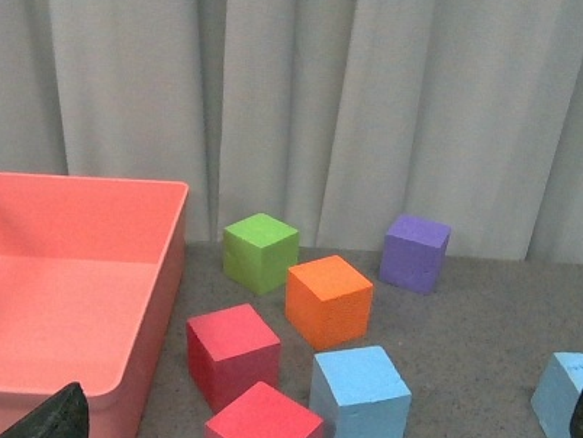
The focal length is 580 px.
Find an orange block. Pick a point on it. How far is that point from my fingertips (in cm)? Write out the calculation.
Where the fingertips would meet: pixel (330, 405), depth ≈ 10.2 cm
Orange block: pixel (328, 298), depth ≈ 53.2 cm
Forward = object depth - fingertip depth = 53.2 - 10.2 = 43.0 cm
Right of the fingertips ≈ 4.2 cm
Down from the fingertips ≈ -2.0 cm
Distance = √(forward² + right² + down²) = √(43.0² + 4.2² + (-2.0)²) = 43.3 cm
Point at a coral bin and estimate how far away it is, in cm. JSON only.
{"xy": [26, 284], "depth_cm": 62.5}
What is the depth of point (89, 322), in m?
0.575
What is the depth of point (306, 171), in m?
0.695
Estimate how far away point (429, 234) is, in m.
0.641
